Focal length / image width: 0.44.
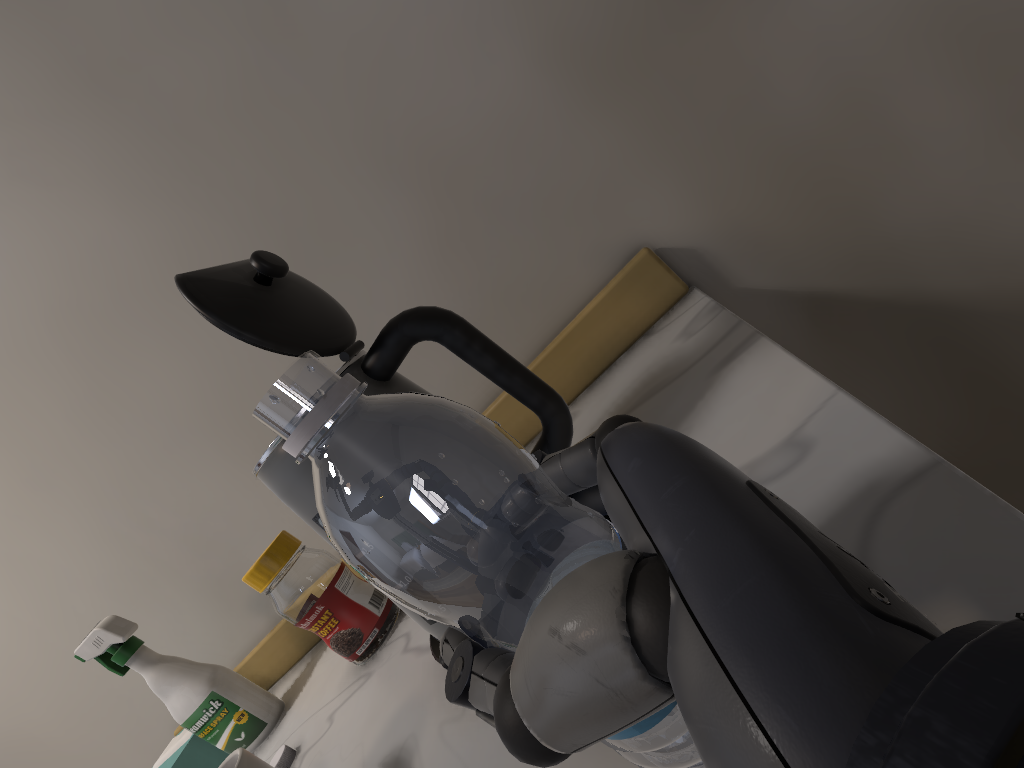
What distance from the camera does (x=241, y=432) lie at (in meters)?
0.66

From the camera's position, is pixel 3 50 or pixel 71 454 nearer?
pixel 3 50

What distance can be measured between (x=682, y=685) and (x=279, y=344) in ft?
0.93

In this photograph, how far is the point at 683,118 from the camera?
477 millimetres

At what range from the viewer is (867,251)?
507 millimetres

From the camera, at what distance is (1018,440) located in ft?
1.87

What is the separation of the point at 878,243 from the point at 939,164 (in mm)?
84

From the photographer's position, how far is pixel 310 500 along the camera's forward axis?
31.4 cm

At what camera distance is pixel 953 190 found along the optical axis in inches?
18.87

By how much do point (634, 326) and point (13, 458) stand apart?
0.92 m

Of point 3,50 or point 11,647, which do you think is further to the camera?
point 11,647

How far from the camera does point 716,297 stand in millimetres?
538

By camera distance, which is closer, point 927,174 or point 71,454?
point 927,174

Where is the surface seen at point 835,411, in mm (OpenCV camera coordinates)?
(165, 14, 244)

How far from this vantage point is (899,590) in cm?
16.6

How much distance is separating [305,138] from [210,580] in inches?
27.18

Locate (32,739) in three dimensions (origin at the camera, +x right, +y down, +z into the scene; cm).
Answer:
(-99.3, 73.6, 99.0)

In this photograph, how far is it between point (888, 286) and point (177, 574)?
1.07 m

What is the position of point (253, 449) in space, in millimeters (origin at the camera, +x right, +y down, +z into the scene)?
(-363, 92, 671)

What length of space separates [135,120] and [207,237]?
0.13m

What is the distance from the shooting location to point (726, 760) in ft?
0.22

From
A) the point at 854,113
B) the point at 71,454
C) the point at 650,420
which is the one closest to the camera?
the point at 650,420

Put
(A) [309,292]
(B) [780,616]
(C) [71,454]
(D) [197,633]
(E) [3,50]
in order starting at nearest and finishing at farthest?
(B) [780,616] < (A) [309,292] < (E) [3,50] < (C) [71,454] < (D) [197,633]
